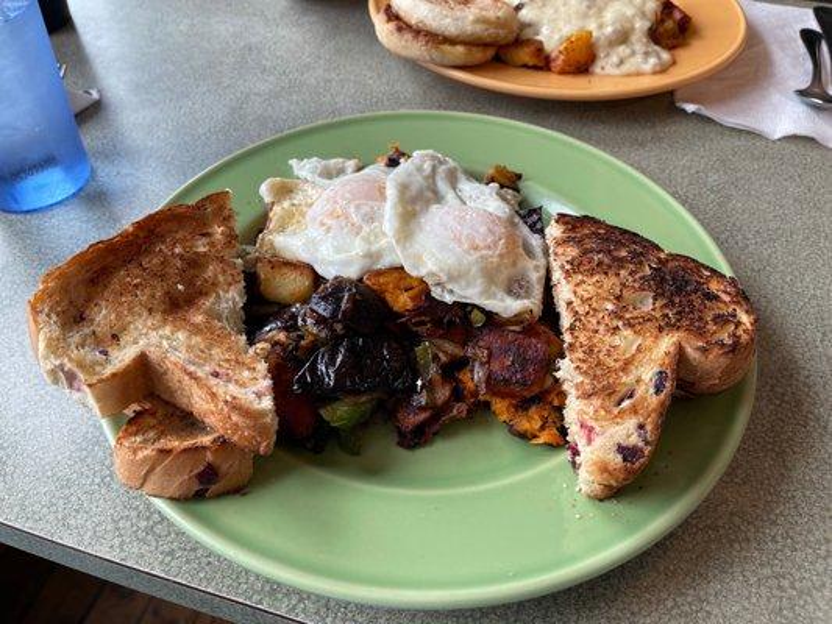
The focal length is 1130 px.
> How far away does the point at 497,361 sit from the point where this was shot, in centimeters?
47.9cm
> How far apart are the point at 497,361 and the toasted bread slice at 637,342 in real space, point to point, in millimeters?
59mm
